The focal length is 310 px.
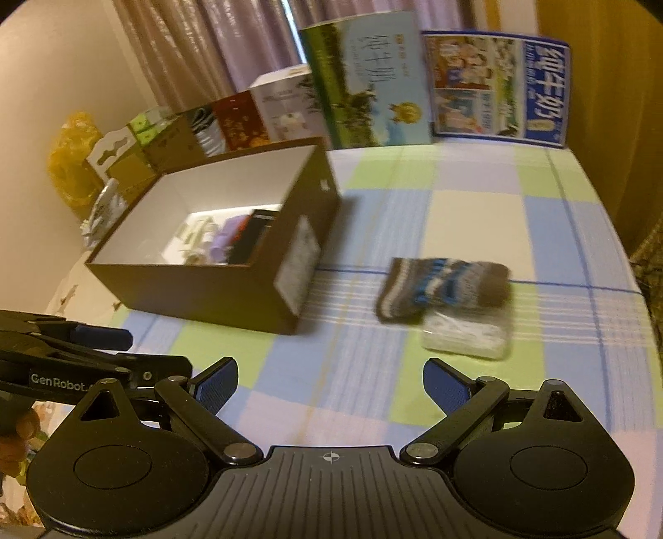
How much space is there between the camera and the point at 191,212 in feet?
1.892

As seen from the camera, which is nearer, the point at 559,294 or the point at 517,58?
the point at 559,294

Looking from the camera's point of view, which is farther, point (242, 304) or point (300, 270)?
point (300, 270)

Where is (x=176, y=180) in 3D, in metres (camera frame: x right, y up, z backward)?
(-0.293, 0.202, -0.513)

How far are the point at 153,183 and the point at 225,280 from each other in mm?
361

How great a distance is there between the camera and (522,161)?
0.439 metres

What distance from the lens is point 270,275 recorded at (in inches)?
11.23

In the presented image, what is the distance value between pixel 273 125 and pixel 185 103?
1.462 m

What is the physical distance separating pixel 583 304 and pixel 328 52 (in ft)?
1.758

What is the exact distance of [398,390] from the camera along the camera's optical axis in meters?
0.271

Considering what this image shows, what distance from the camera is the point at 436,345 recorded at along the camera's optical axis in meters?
0.280

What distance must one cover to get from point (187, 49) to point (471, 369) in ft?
6.195

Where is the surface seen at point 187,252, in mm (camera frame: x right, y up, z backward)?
(-233, 56, -466)

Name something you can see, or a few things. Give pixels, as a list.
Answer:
- cream wall [49,83]

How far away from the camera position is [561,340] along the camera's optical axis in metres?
0.250

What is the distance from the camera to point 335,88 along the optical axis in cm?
48.1

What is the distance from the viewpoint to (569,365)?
0.758ft

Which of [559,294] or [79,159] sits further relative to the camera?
[79,159]
